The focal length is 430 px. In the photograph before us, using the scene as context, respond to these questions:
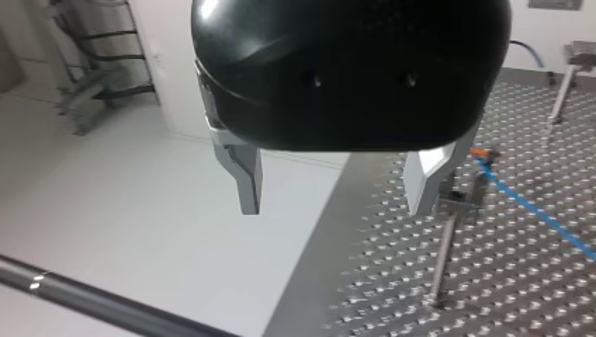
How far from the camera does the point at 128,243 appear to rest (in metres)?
1.383

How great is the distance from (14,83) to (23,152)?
26.12 inches

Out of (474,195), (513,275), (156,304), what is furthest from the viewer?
(156,304)

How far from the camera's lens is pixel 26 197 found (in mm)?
1584

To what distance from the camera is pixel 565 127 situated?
23.17 inches

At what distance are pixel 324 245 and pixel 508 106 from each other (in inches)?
15.40

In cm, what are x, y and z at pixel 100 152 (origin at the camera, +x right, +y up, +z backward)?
(-84.1, 12.2, -178.2)

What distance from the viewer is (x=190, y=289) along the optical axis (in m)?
1.245

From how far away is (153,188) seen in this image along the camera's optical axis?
62.35 inches

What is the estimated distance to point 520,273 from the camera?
0.402m

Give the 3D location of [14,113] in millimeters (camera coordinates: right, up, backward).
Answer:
(-1388, 332, -2061)

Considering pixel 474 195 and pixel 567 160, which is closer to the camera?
pixel 474 195

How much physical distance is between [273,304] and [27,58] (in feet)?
6.335

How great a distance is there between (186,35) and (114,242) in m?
0.736

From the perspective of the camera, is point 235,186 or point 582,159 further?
point 235,186

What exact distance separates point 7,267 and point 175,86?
1284 millimetres

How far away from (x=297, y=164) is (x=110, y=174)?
2.380 ft

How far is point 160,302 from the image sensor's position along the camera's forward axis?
1217mm

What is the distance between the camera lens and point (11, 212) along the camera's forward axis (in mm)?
1526

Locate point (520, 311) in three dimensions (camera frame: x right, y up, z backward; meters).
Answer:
(0.191, -0.113, -0.375)

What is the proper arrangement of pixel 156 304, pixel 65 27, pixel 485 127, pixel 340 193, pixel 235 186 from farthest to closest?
pixel 65 27, pixel 235 186, pixel 156 304, pixel 485 127, pixel 340 193

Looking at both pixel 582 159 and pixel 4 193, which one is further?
pixel 4 193

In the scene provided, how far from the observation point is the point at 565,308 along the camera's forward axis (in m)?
0.371
